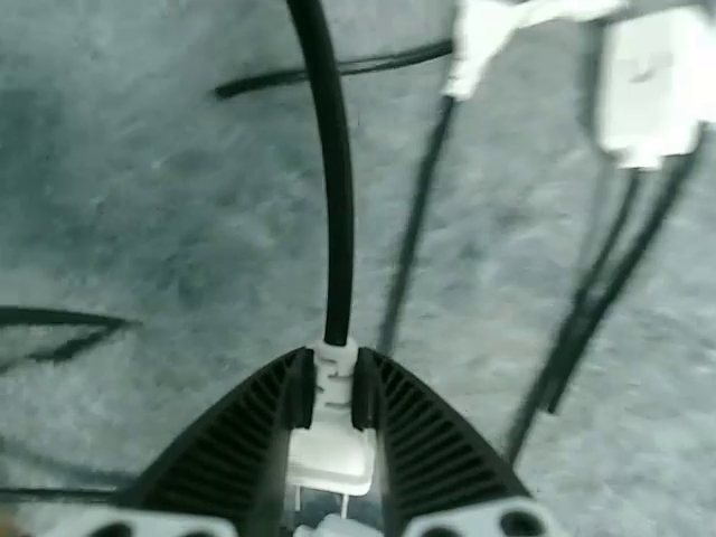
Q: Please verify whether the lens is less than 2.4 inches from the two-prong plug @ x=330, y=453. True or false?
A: False.
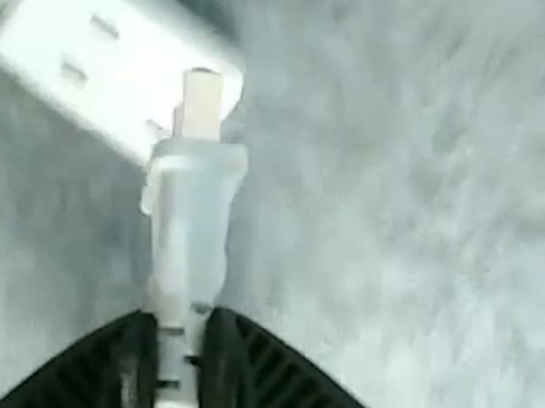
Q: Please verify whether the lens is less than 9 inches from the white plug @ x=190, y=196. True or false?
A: True.
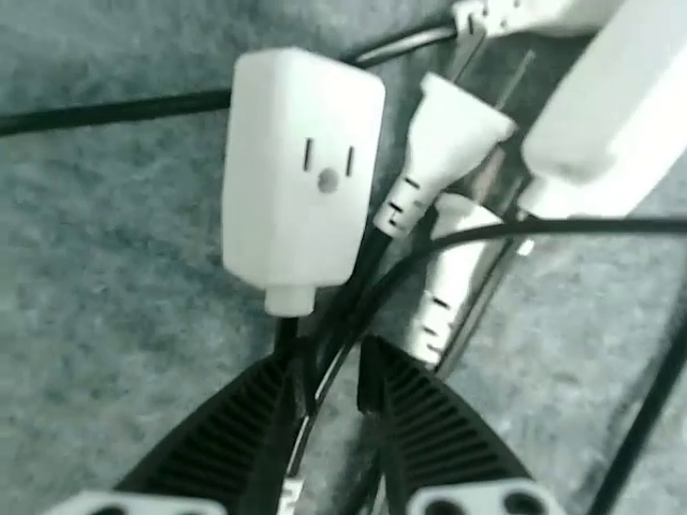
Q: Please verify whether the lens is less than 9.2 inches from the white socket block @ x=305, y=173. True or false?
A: True.
